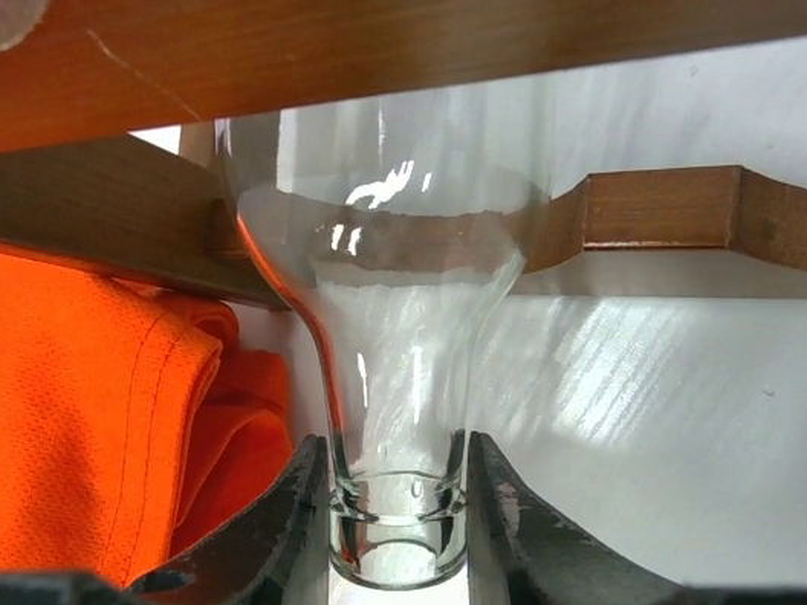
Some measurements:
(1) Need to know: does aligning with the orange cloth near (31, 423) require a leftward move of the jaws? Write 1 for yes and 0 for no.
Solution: 1
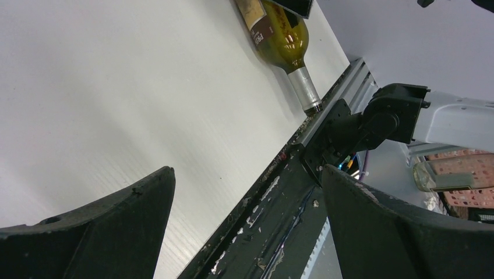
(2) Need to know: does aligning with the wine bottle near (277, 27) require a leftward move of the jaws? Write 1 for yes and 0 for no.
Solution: 0
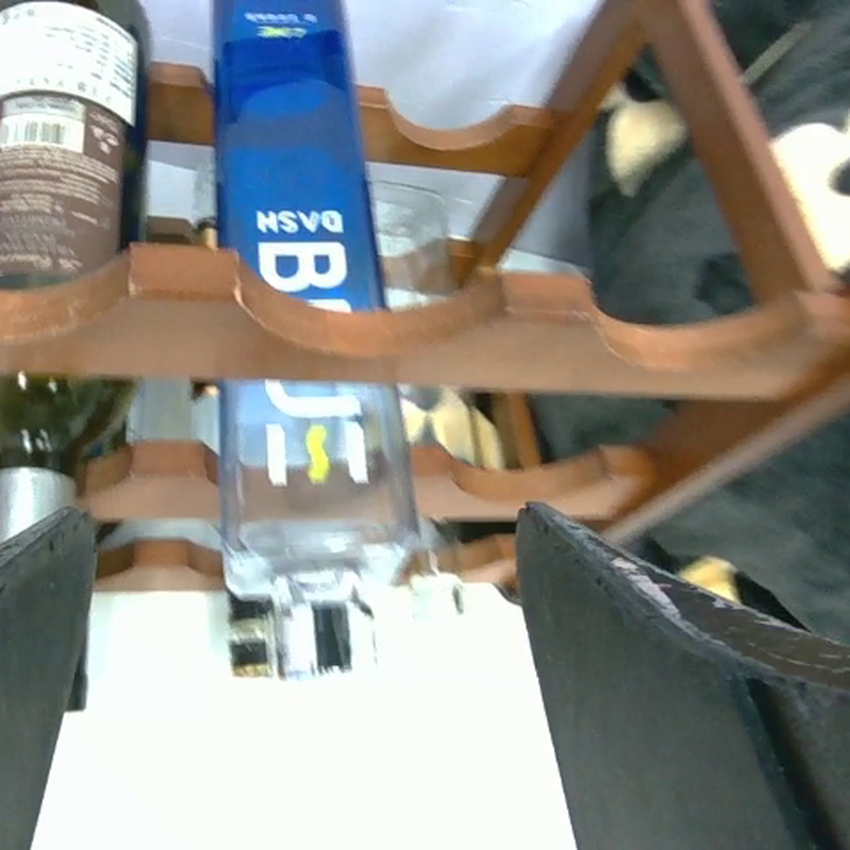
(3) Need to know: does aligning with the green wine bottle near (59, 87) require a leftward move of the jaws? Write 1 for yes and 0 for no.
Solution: 1
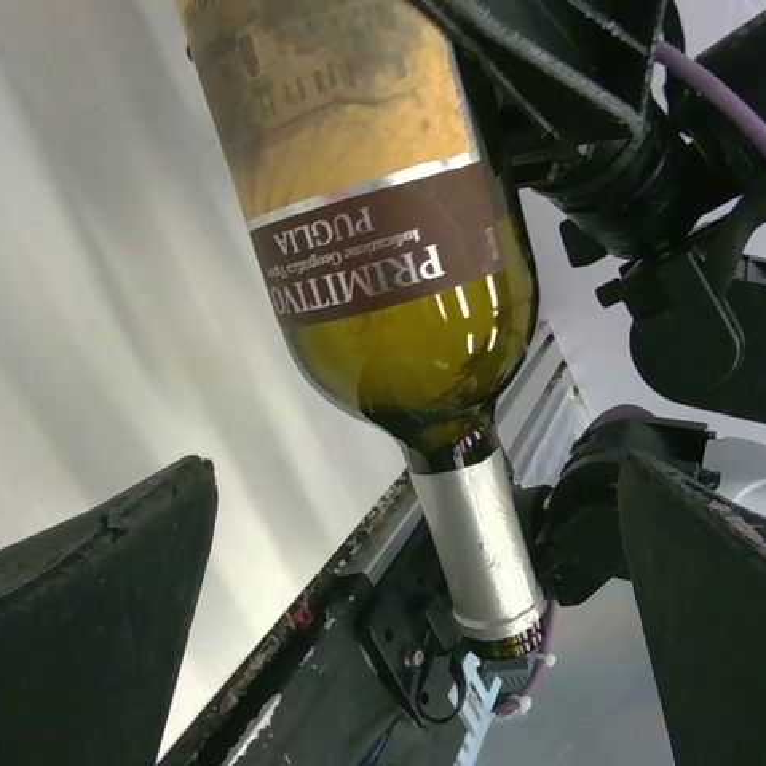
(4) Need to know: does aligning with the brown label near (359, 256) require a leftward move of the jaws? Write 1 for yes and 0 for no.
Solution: 1
